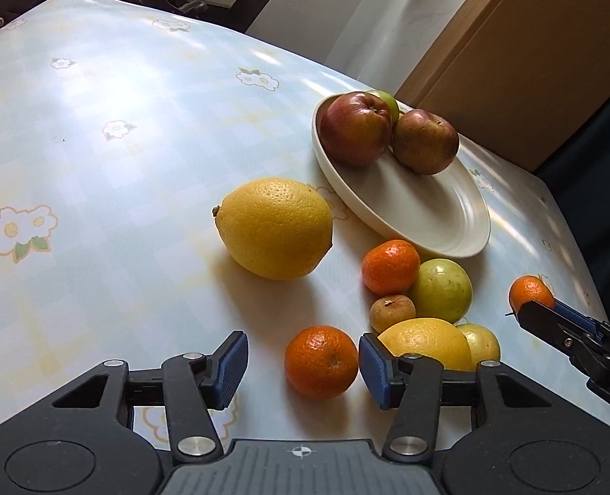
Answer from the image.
Compute the depth of the spot at (x=13, y=145) in camera coordinates. Measure in cm. No need to be exact.
Answer:
18 centimeters
Compute the depth of the spot at (x=592, y=294) in camera coordinates. Measure in cm. No need to be exact.
Answer:
44 centimeters
Compute the depth of the spot at (x=353, y=319) in camera coordinates. Measure in cm. No need to be exact.
Answer:
22 centimeters
Compute the depth of the spot at (x=147, y=184) in camera coordinates. Measure in cm. No need to be exact.
Answer:
21 centimeters
